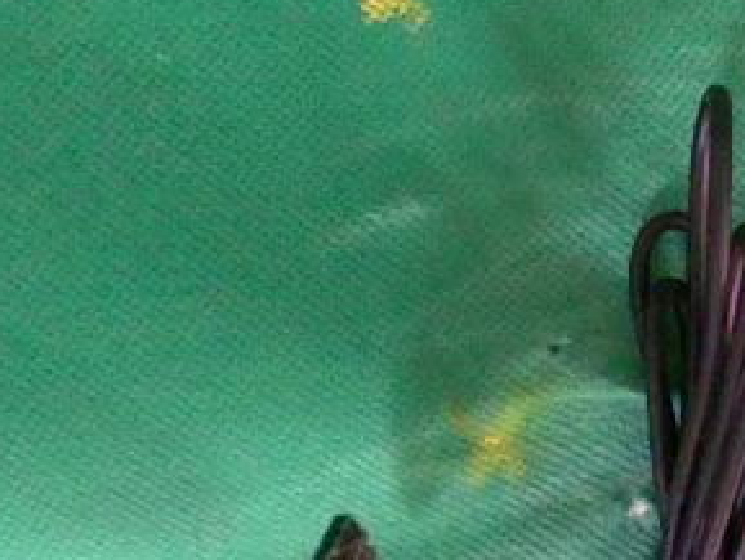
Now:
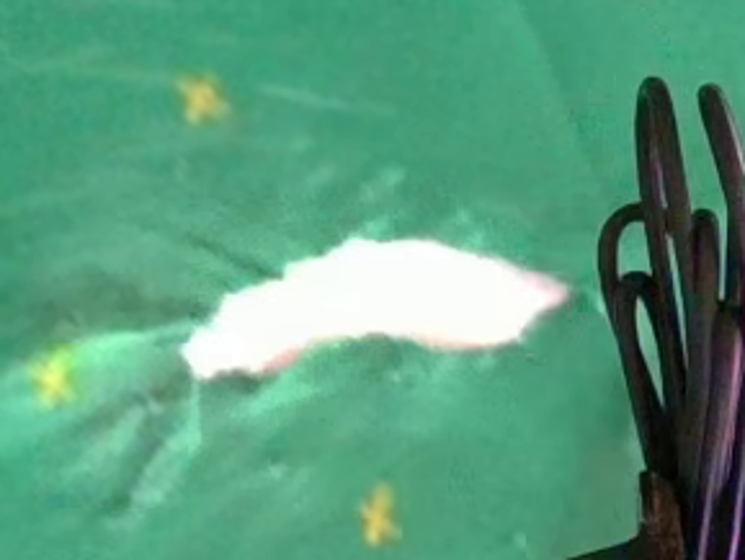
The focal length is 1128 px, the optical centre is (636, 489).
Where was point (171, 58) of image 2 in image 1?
out of view
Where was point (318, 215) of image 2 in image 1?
out of view
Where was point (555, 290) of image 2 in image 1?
out of view
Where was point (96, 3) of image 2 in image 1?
out of view
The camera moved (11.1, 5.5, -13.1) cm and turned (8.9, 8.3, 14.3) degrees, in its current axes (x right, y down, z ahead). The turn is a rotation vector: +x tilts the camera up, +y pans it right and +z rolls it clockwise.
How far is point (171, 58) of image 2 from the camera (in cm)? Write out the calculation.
Same point in image 1: out of view, so can't triangulate
Estimated depth: about 30.8 cm
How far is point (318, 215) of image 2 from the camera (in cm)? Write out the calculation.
Same point in image 1: out of view, so can't triangulate
Estimated depth: about 31.5 cm
